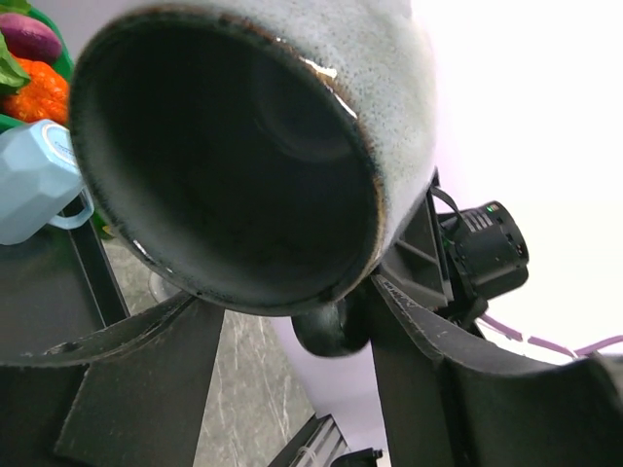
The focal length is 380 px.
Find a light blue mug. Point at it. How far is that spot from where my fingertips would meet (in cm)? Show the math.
Where the fingertips would meet: pixel (295, 281), depth: about 14.9 cm
Light blue mug: pixel (40, 174), depth: about 33.3 cm
Forward = object depth - fingertip depth = 33.3 - 14.9 = 18.4 cm
Right of the fingertips: about -23.3 cm
Down from the fingertips: about -7.2 cm
Distance = sqrt(forward^2 + right^2 + down^2) = sqrt(18.4^2 + (-23.3)^2 + (-7.2)^2) = 30.5 cm
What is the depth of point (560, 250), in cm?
69.2
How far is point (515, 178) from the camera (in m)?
0.698
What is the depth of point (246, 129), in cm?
12.6
